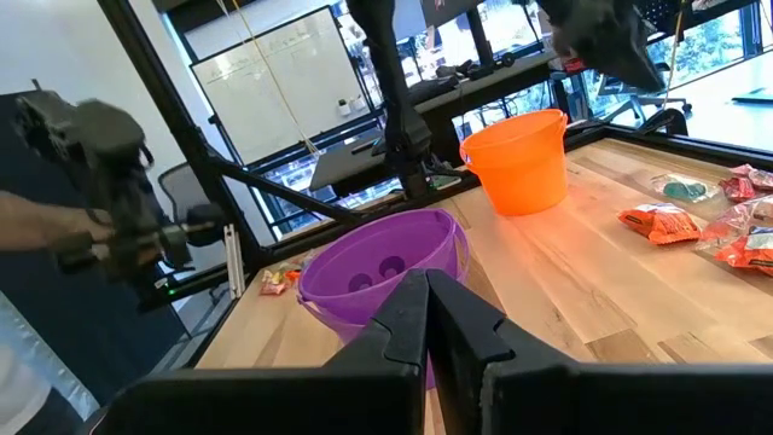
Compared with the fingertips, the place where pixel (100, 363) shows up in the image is lower.
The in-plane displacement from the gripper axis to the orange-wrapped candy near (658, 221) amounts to 24.9 cm to the right and 8.2 cm down.
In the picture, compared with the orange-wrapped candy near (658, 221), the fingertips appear lower.
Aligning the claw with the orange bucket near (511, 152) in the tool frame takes 14.0 cm to the right and 4.4 cm down.
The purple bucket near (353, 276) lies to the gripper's left.
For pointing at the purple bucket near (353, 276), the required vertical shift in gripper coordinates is down.
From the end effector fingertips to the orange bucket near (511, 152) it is 44.3 cm.
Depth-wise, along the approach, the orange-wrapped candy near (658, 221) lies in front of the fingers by 26.6 cm.
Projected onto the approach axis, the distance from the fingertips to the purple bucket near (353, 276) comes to 26.4 cm.
